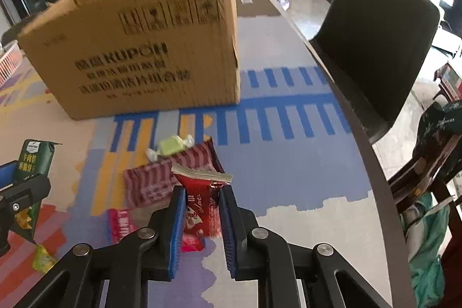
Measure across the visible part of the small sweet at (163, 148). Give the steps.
Actual span ≈ 5.1 cm
Endpoints: (146, 155), (192, 137)
Span in the image = √((192 − 146)² + (155 − 137)²) = 49 px
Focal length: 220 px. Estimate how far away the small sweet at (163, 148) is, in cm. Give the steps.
Depth = focal length × actual span / span in the image = 220 × 5.1 / 49 = 22.9 cm
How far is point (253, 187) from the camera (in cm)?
18.8
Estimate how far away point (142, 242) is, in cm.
7.0
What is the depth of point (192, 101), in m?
0.243
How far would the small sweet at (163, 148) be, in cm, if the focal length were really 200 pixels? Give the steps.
Depth = focal length × actual span / span in the image = 200 × 5.1 / 49 = 20.8 cm
